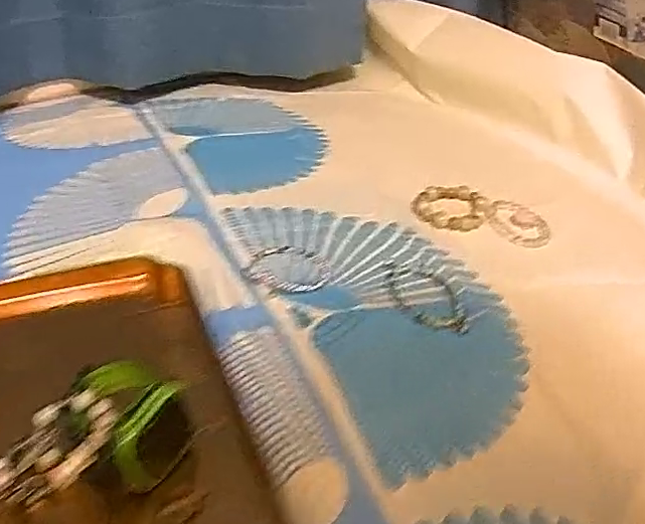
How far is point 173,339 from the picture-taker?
1.153 ft

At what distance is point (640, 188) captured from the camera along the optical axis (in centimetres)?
60.6

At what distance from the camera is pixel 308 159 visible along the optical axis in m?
0.577

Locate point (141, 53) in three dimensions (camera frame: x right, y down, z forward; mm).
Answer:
(-186, -244, 659)

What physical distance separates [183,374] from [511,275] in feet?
0.835

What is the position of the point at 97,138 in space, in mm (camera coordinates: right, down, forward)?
(-221, -135, 603)

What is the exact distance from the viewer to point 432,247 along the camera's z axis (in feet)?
1.515

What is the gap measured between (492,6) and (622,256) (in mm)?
483

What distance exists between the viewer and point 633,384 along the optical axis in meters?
0.364

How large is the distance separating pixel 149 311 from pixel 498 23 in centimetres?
72.2

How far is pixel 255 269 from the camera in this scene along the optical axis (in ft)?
1.365

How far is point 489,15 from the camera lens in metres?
0.833

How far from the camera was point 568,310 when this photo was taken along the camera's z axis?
0.420 meters

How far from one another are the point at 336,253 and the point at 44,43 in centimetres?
47.7

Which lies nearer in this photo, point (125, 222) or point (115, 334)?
point (115, 334)

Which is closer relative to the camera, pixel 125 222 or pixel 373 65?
pixel 125 222

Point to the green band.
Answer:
(141, 418)

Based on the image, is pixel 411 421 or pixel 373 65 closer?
pixel 411 421

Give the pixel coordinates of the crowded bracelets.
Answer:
[50, 469]
